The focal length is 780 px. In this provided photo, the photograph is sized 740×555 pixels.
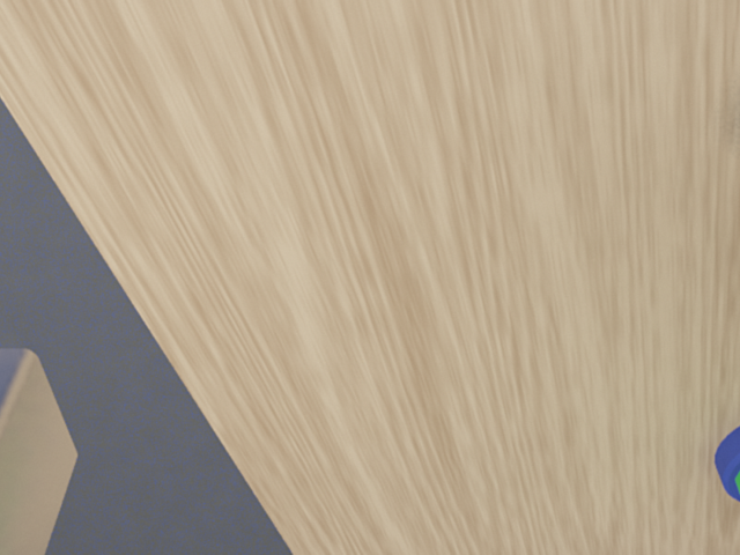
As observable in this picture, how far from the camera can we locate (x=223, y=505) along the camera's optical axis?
200.8cm

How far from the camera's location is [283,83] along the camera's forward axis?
0.36 meters

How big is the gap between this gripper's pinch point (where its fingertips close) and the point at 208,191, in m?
0.31

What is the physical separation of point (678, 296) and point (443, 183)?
15.9 centimetres

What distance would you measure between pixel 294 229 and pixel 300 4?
0.12 metres

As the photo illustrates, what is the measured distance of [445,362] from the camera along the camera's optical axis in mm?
485

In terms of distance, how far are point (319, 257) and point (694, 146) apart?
19.9 cm

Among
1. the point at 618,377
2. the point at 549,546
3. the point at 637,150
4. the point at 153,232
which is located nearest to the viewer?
the point at 637,150

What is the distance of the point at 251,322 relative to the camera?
46.2 centimetres

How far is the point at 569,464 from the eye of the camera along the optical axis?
55.4cm

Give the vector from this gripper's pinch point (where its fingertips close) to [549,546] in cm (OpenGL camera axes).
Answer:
(13.3, -19.8, -51.9)

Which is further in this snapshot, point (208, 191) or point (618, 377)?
point (618, 377)

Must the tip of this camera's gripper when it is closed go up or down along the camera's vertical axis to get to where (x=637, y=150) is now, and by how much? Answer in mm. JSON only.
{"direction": "up", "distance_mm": 78}

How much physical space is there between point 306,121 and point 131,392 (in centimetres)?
146.8

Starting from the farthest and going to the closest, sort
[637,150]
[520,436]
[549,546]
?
[549,546], [520,436], [637,150]

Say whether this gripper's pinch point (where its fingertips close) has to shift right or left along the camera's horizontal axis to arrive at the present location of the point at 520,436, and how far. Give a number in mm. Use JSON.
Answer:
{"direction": "right", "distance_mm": 92}

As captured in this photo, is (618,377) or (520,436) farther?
(520,436)

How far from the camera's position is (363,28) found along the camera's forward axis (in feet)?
1.13

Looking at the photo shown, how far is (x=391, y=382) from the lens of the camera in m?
0.50

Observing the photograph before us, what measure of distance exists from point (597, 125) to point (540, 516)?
1.112 ft

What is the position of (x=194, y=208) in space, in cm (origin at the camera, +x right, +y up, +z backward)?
(-9.1, 3.6, -40.8)

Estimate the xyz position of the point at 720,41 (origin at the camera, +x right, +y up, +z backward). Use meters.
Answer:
(0.155, 0.105, -0.347)

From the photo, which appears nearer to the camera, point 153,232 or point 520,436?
point 153,232

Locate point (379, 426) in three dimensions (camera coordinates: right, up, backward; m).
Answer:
(0.007, -0.100, -0.526)

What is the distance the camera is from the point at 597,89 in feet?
1.19

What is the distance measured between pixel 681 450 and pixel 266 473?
0.956 feet

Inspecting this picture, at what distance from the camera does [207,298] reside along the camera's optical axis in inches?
17.72
